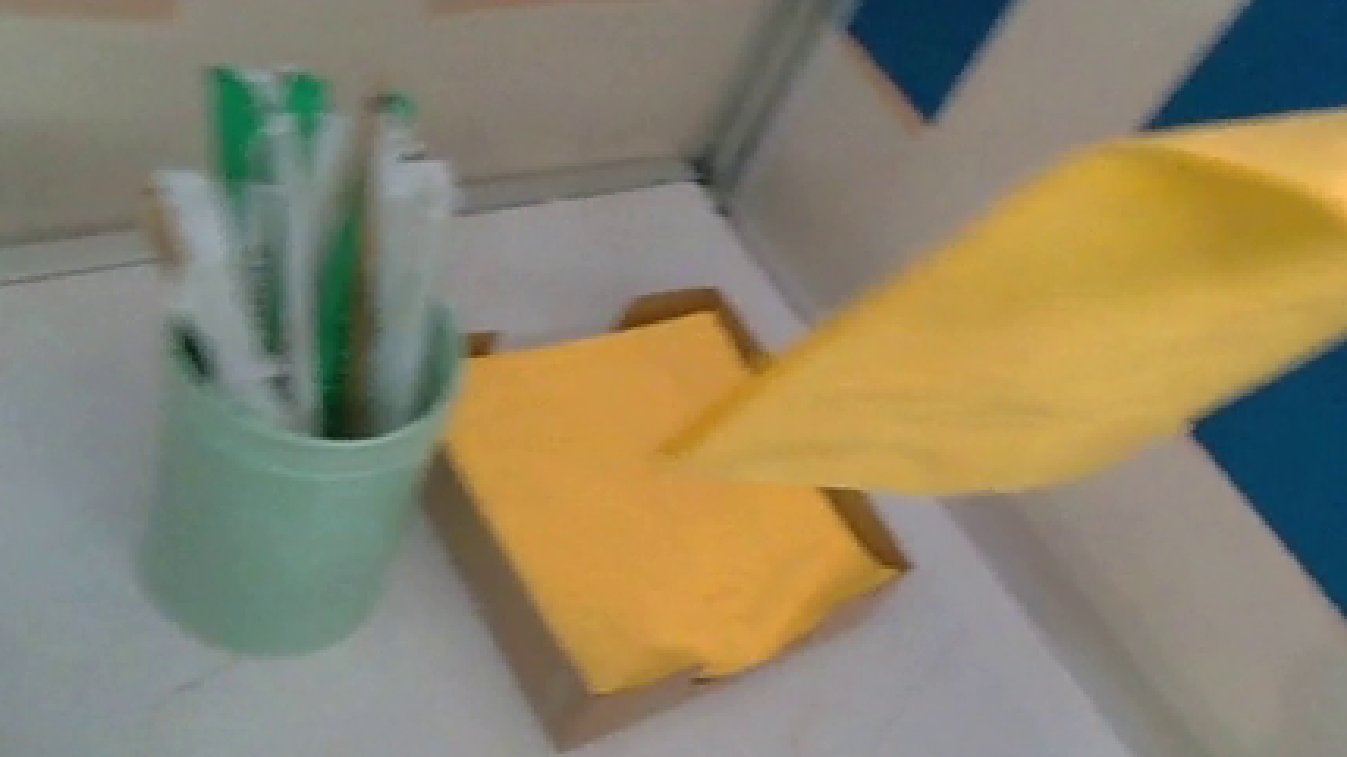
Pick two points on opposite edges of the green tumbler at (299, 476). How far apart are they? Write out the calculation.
True size ≈ 9.4 cm
Opposite edges: (161, 457), (416, 493)
Apparent size = √((416 - 161)² + (493 - 457)²) = 258 px
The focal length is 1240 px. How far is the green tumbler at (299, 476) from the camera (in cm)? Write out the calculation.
Distance = focal length × true size / apparent size = 1240 × 9.4 / 258 = 45.2 cm
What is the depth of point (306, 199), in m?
0.442
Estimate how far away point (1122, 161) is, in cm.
16.6
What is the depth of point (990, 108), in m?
0.767
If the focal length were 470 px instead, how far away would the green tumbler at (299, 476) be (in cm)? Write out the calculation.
Distance = focal length × true size / apparent size = 470 × 9.4 / 258 = 17.1 cm
